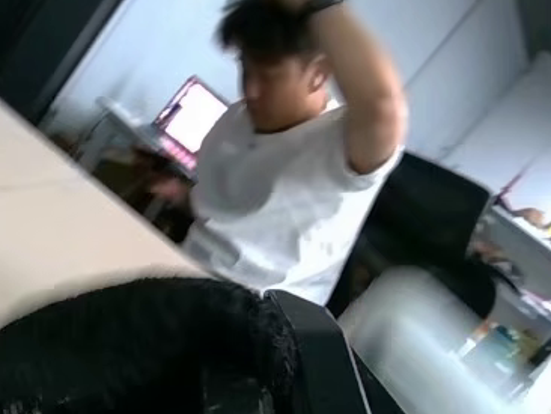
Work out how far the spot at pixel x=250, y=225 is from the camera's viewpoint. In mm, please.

Approximately 1027 mm.

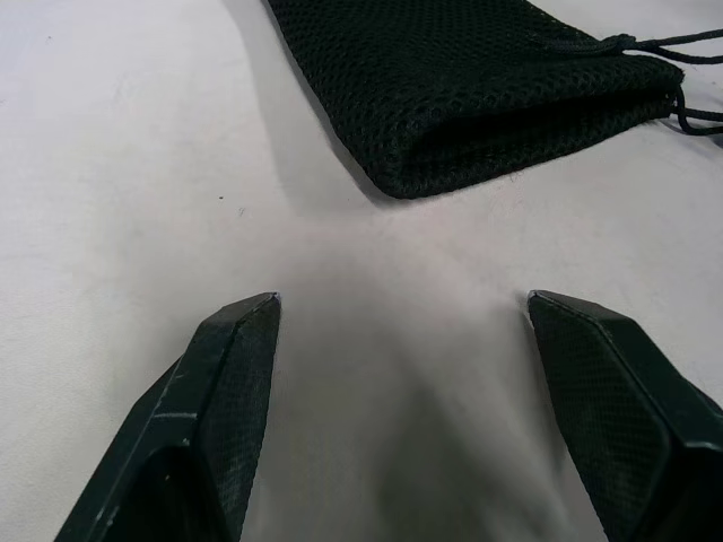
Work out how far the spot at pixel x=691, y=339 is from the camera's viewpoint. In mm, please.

Approximately 104 mm.

